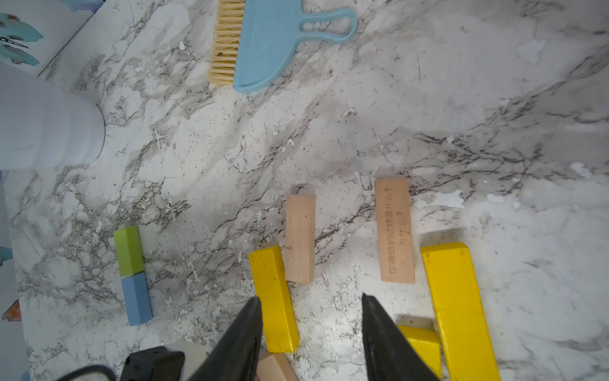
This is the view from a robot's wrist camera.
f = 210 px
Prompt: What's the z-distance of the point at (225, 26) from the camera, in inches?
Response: roughly 9.1 in

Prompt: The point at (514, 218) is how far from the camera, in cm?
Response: roughly 15.0 cm

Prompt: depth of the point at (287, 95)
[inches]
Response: roughly 8.4 in

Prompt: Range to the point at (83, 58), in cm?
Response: roughly 34.9 cm

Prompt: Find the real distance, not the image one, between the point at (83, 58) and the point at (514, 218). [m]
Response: roughly 0.591 m

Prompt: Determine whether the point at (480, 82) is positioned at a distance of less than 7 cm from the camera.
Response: no

